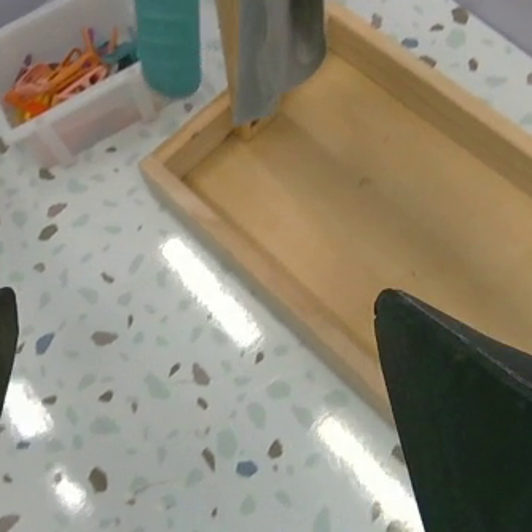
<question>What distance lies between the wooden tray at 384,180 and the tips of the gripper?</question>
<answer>About 434 millimetres.</answer>
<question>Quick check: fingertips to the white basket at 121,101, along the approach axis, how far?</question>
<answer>About 372 millimetres.</answer>
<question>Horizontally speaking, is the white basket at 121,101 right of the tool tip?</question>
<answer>Nope.</answer>
